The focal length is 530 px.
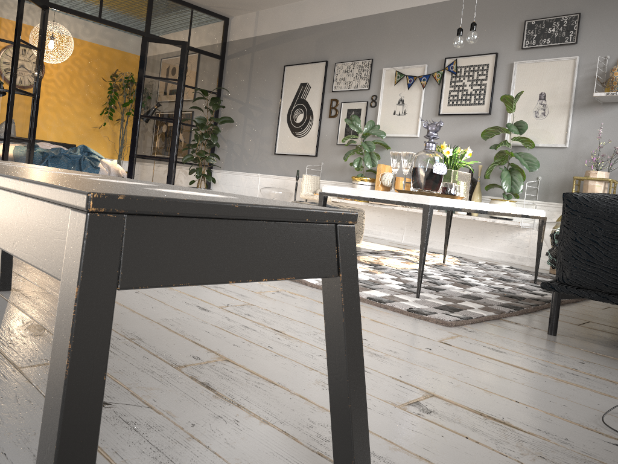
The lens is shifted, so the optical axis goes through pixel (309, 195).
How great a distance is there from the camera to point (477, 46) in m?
5.40

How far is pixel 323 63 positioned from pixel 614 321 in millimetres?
5033

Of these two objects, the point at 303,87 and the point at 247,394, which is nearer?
the point at 247,394

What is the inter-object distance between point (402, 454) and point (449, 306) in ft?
4.89

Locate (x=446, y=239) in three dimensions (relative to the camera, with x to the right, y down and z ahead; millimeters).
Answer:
(1042, 334, 4054)

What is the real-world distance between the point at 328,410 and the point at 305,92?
243 inches

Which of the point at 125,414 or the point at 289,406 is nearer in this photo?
the point at 125,414

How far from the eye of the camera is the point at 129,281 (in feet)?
1.69

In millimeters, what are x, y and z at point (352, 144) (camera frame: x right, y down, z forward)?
(527, -611, 6430)

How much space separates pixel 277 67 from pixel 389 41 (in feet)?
6.36

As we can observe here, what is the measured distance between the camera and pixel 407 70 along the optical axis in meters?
5.95

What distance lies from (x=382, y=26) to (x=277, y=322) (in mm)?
5117

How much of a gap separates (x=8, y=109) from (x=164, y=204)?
6345 millimetres

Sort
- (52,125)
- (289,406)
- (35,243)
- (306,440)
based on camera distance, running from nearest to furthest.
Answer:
(35,243), (306,440), (289,406), (52,125)

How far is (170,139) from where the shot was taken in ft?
24.6

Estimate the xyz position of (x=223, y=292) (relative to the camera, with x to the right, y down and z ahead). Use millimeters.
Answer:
(-364, 412, 2277)

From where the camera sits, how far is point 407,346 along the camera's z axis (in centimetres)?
176

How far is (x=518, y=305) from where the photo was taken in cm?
265

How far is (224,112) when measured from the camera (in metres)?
8.36

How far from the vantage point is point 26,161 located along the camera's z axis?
6.45 metres

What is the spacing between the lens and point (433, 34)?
578 cm

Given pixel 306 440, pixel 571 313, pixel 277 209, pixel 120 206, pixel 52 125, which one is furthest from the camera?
pixel 52 125

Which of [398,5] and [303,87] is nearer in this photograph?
[398,5]
